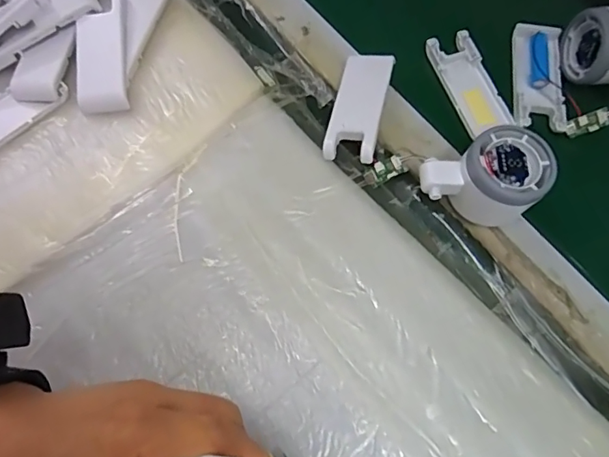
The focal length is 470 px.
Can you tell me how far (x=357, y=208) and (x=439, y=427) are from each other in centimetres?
16.2

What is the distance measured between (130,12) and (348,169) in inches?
8.77

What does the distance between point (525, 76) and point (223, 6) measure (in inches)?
10.85

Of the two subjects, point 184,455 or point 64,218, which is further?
point 64,218

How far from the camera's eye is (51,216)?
13.37 inches

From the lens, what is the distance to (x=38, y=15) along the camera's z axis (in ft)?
1.171

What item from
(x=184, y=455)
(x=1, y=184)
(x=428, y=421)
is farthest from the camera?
(x=1, y=184)

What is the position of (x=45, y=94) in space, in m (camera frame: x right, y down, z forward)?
(-0.204, -0.106, 0.365)

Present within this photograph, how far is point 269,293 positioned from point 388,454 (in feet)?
0.429

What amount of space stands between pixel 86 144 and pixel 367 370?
0.894ft

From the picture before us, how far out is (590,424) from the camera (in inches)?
12.23

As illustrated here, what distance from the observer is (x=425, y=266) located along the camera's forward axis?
344 millimetres

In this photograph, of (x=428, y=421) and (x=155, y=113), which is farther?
(x=155, y=113)

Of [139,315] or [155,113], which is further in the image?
[155,113]

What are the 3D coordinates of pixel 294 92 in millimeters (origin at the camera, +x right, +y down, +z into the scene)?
(-8, -114, 398)

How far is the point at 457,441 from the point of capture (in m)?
0.307

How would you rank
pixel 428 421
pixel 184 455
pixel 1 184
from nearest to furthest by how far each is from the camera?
pixel 184 455 → pixel 428 421 → pixel 1 184

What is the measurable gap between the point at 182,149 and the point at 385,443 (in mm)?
257

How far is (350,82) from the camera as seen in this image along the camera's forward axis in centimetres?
38.5

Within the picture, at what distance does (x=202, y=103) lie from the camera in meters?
0.376

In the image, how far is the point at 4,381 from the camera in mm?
239

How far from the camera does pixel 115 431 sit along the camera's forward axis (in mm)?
200

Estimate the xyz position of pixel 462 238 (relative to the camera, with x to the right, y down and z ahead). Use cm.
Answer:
(11.9, 0.7, 35.9)
